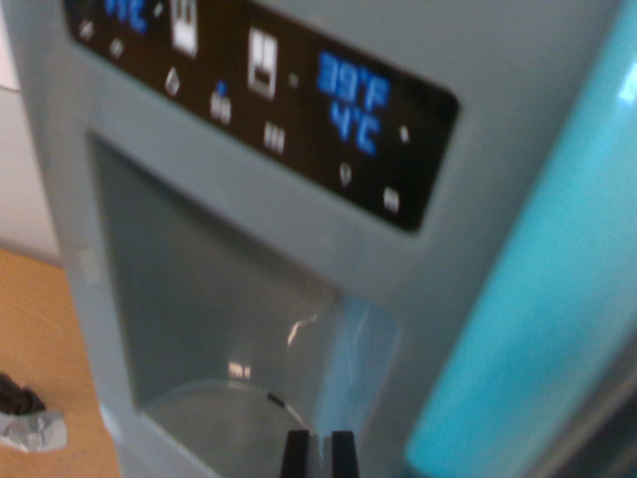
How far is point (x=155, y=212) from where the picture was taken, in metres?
0.200 m

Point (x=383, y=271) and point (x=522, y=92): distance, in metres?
0.045 m

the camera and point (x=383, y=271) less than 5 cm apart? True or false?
false

